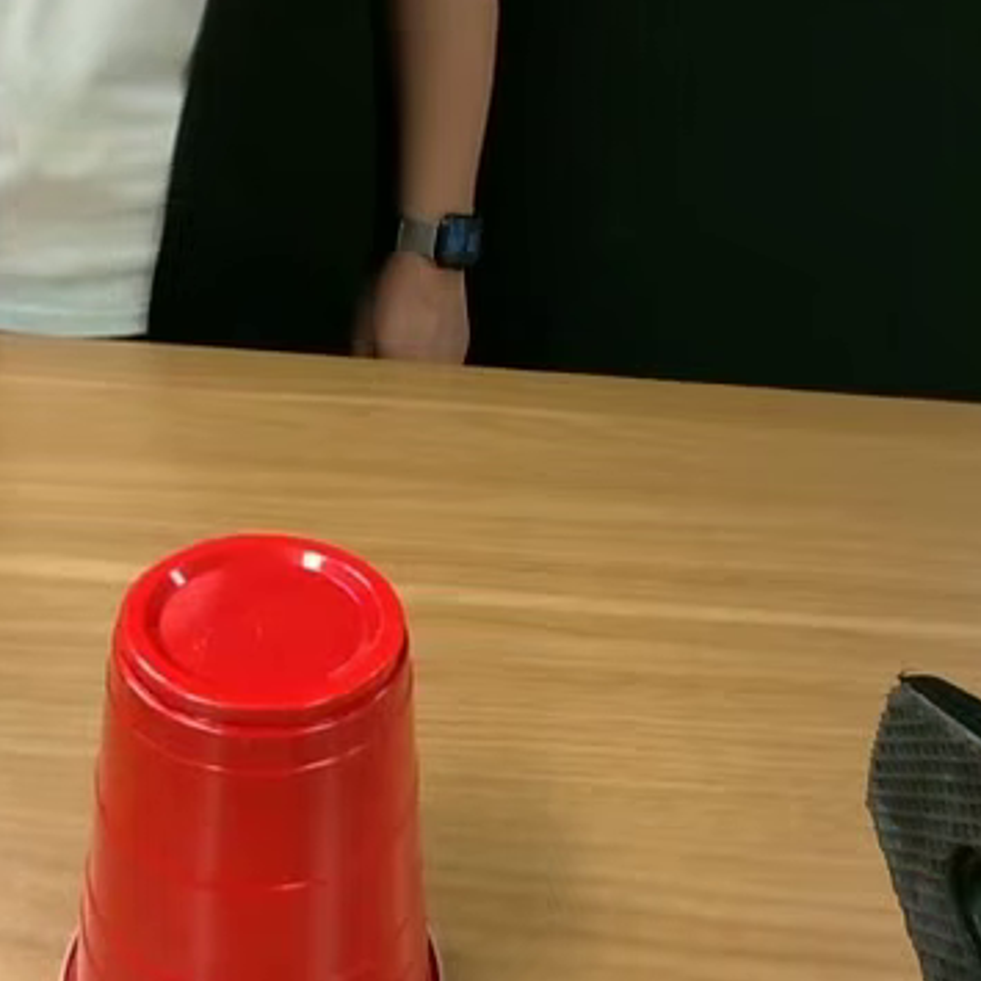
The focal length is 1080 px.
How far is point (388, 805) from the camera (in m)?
0.224
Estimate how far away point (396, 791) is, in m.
0.227
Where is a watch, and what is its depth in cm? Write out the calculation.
Location: (446, 241)
Edge pixels: (399, 243), (482, 243)
Apparent size = 482 - 399 = 83 px
True size ≈ 5.5 cm
Distance = focal length · true size / apparent size = 1080 · 5.5 / 83 = 71.6 cm
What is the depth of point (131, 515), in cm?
47.3
